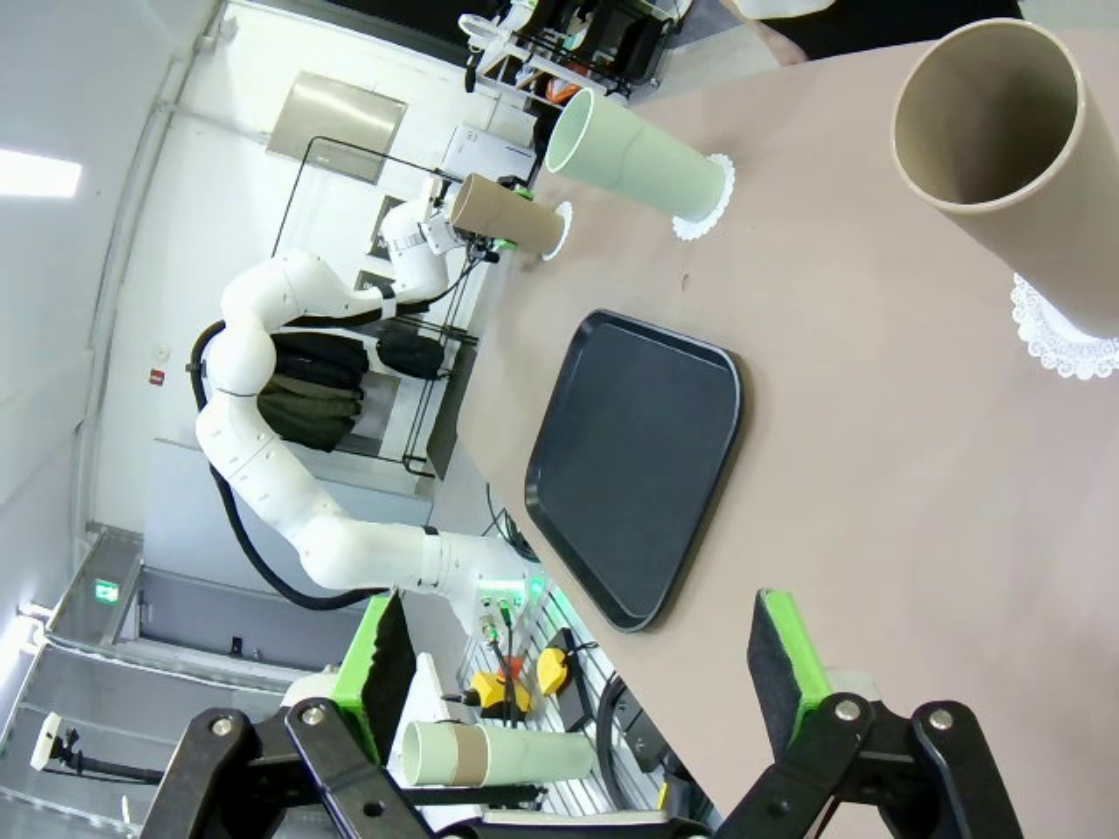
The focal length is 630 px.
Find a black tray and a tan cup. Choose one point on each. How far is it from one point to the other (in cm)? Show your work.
Black tray: pixel (635, 441), depth ≈ 61.6 cm
Tan cup: pixel (492, 210), depth ≈ 87.6 cm
Offset across the image ≈ 37.8 cm
Depth offset = 87.6 − 61.6 = 26.0 cm
Distance = √(offset across the image² + depth offset²) = √(37.8² + 26.0²) = 45.9 cm
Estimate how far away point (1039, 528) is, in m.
0.26
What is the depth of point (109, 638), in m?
3.33
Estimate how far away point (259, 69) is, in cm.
339.3
